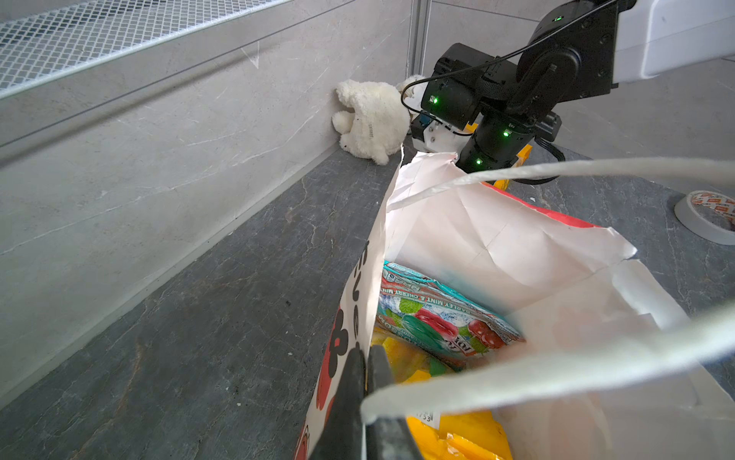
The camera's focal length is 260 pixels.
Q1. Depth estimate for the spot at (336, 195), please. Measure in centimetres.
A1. 49.5 centimetres

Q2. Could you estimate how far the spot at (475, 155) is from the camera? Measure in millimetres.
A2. 315 millimetres

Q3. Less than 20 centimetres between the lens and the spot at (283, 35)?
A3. no

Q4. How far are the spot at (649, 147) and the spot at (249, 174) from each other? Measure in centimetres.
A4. 78.7 centimetres

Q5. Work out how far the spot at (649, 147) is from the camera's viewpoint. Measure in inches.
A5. 20.4 inches

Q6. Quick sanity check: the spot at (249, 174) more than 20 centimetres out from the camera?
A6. yes

